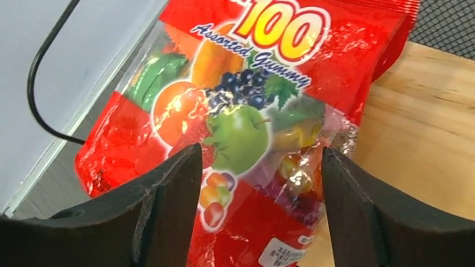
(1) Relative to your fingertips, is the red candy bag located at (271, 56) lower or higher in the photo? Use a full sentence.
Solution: The red candy bag located at (271, 56) is higher in the photo.
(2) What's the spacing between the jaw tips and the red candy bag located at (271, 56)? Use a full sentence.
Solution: The red candy bag sits 5.2 cm from the gripper's fingertips.
